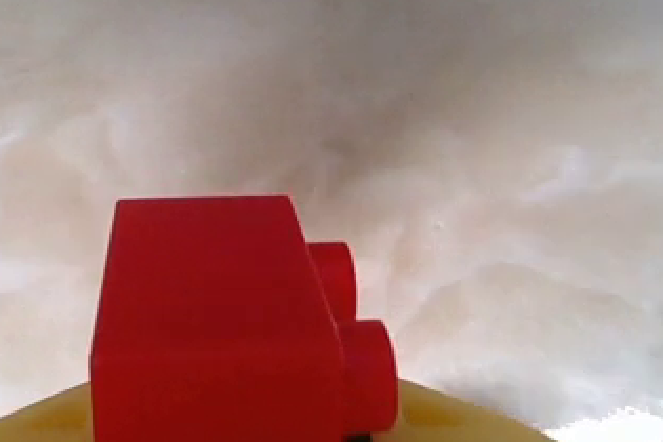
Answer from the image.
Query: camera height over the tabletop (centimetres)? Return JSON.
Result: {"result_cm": 14.6}
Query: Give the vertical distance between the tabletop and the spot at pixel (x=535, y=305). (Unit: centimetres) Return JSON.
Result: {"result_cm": 0.0}
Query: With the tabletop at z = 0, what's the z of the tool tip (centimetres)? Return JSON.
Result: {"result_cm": 6.1}
